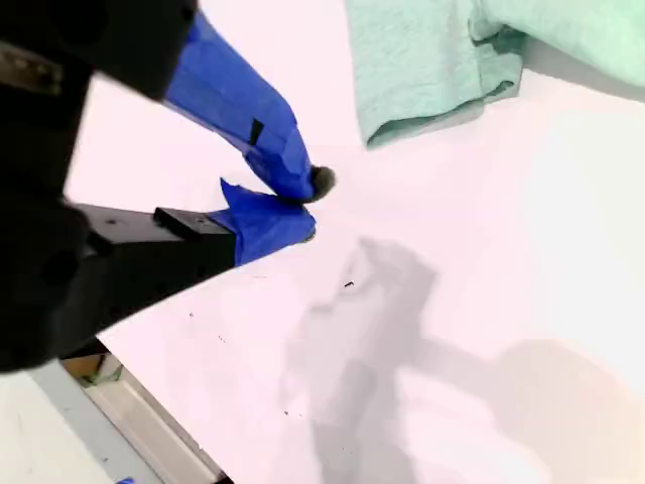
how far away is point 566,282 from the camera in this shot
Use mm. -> Looks like 148 mm.
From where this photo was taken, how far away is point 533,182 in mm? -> Its depth is about 155 mm.
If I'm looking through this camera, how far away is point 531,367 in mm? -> That's 152 mm.
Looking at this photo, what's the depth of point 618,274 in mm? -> Its depth is about 140 mm.
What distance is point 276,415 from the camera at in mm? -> Close to 212 mm.
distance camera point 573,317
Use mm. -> Somewhere near 146 mm.
